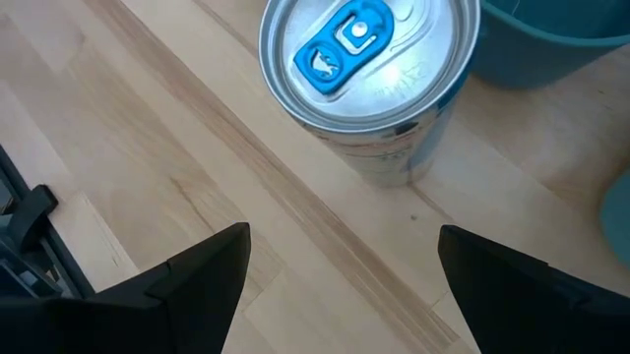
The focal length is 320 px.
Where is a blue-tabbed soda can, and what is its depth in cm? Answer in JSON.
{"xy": [369, 59], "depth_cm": 7.3}
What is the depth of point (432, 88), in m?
0.070
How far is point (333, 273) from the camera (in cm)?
20.4
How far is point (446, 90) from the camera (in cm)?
6.8
